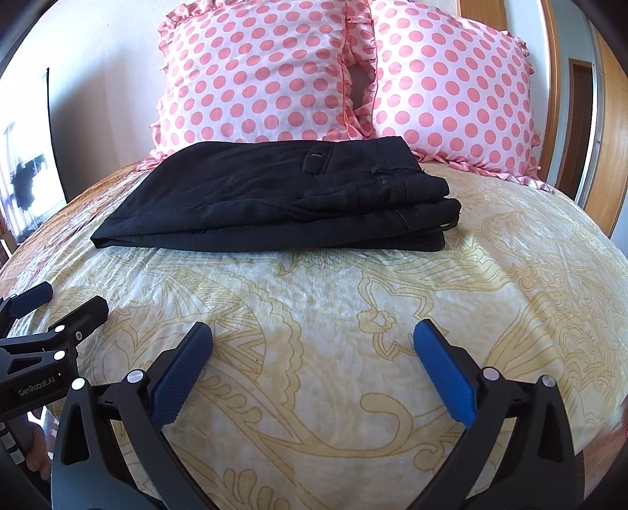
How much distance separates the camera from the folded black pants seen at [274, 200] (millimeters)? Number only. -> 153
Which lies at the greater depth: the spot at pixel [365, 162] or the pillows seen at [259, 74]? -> pillows seen at [259, 74]
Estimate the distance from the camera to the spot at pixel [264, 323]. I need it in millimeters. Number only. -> 122
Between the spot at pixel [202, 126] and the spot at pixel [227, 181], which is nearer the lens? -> spot at pixel [227, 181]
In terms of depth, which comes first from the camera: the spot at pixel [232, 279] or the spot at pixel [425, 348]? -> spot at pixel [425, 348]
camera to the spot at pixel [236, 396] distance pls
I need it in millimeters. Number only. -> 89
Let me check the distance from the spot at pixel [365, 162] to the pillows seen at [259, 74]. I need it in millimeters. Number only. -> 315
